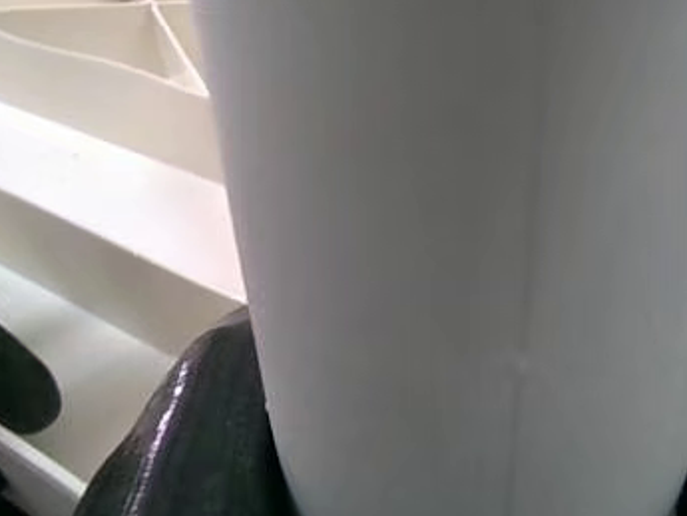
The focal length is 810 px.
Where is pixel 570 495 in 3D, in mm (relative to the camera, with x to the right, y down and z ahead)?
(16, 17, 57)

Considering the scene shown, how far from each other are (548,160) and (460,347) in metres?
0.01

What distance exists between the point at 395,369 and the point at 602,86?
0.079ft

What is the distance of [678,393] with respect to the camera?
0.06 m

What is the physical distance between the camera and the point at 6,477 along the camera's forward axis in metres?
0.18

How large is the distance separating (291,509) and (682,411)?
0.099 feet

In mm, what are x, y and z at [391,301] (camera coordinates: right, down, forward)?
(3, 3, 52)

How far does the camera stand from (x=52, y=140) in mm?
286

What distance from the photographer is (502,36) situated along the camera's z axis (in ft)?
0.18

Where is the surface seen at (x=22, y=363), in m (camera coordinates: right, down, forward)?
(-0.070, 0.023, 0.183)

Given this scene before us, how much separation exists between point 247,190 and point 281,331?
0.034ft

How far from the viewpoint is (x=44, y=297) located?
0.794 feet

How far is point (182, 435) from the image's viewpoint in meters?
0.06

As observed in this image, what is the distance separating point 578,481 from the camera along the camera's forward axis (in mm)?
56

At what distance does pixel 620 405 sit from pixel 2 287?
224 millimetres

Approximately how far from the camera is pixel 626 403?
0.177 ft

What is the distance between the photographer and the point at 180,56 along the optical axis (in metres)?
0.35

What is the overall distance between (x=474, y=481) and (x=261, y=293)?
2.0 cm
